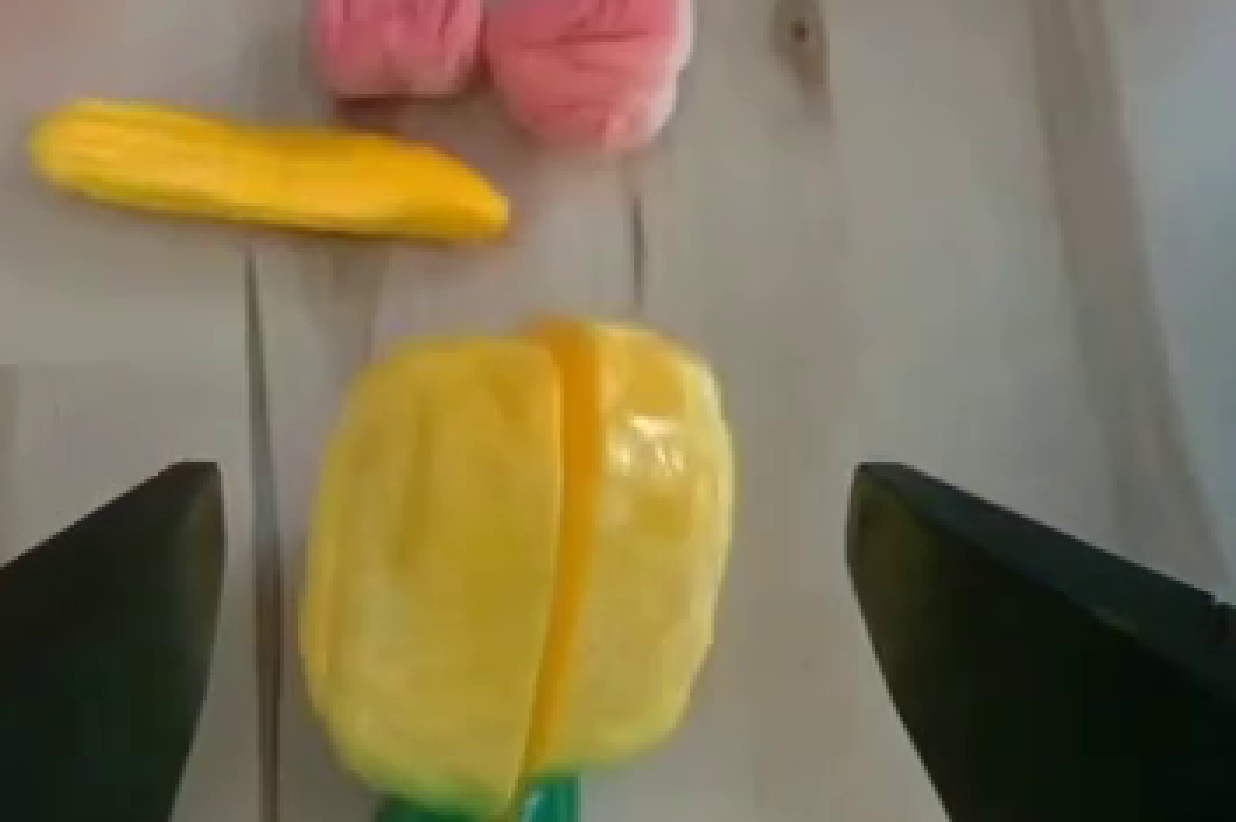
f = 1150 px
<question>Please report the distance between the lens and the ridged yellow toy fruit seen at (523, 484).</question>
<answer>12.2 cm</answer>
<question>Before I do anything, I need to know how wide the ridged yellow toy fruit seen at (523, 484) is.</question>
<answer>4.6 cm</answer>
